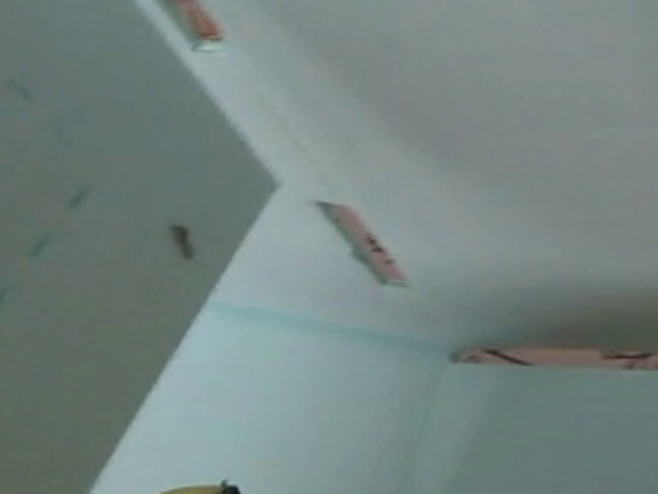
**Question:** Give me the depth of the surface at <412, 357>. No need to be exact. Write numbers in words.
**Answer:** six inches

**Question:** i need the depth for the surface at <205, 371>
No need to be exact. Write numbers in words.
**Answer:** six inches

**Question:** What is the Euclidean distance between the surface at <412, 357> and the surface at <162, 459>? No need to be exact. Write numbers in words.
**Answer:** two inches

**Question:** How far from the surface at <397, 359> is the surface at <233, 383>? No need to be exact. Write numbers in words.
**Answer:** one inch

